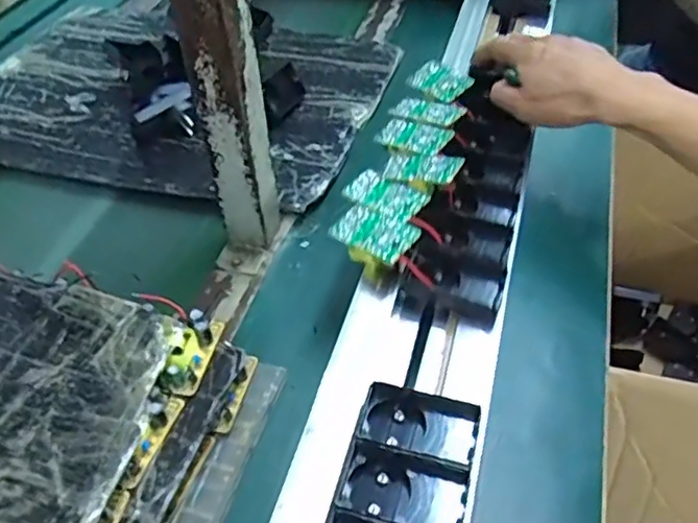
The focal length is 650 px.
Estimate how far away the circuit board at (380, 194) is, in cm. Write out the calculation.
Opposite edges: (351, 181), (420, 210)
Real size ≈ 5.9 cm
Size in the image = √((420 - 351)² + (210 - 181)²) = 75 px
Depth = focal length · real size / size in the image = 650 · 5.9 / 75 = 51.1 cm
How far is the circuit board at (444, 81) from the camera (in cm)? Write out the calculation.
Opposite edges: (407, 82), (474, 79)
Real size ≈ 6.4 cm
Size in the image = √((474 - 407)² + (82 - 79)²) = 67 px
Depth = focal length · real size / size in the image = 650 · 6.4 / 67 = 62.1 cm
